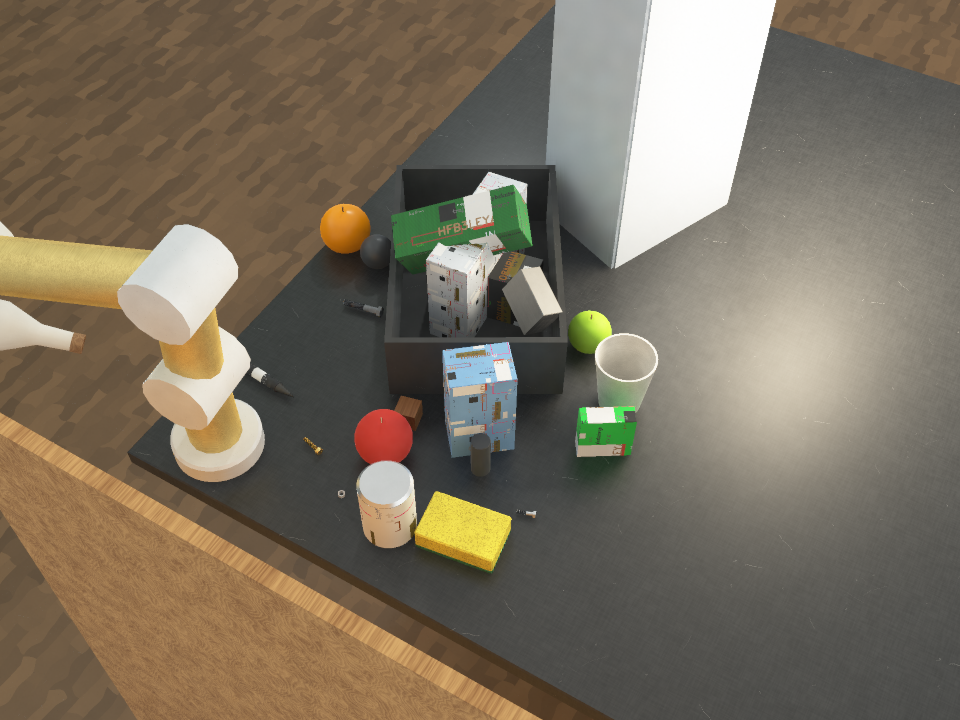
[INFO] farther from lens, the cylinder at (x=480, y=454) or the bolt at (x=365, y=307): the bolt
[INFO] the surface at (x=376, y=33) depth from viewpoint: 3.80 m
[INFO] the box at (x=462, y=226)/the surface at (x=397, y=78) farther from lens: the surface at (x=397, y=78)
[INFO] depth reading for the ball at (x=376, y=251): 1.75 m
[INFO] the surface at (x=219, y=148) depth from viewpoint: 3.41 m
